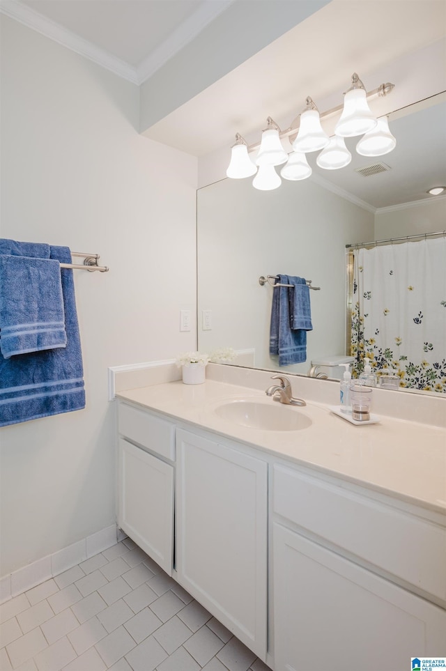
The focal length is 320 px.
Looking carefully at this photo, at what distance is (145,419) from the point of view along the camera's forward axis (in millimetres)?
1470

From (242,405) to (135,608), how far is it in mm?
928

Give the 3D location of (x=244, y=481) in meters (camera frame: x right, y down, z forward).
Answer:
(0.07, 0.47, 1.04)

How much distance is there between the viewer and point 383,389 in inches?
49.6

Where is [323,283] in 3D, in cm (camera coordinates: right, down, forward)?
(46, -24, 148)

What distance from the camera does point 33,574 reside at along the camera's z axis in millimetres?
1431

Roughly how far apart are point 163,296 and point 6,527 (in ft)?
4.24

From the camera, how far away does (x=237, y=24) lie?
49.2 inches

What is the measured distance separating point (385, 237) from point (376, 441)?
2.55 ft

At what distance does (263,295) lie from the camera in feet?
5.73

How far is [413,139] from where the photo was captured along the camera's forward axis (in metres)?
1.18

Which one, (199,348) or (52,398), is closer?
(52,398)

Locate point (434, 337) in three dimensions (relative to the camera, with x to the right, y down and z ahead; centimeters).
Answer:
(76, 1, 116)

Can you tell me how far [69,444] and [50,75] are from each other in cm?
168

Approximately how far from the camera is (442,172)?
1128mm

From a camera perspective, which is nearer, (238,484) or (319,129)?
(238,484)

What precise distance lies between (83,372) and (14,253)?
601 millimetres

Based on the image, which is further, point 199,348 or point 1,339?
point 199,348

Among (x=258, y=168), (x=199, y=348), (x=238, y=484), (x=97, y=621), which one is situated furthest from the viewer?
(x=199, y=348)

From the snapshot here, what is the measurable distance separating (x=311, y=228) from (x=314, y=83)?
0.57 meters

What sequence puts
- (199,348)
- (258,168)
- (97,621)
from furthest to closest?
(199,348) > (258,168) > (97,621)

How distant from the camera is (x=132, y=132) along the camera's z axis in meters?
1.72

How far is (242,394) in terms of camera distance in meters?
1.60
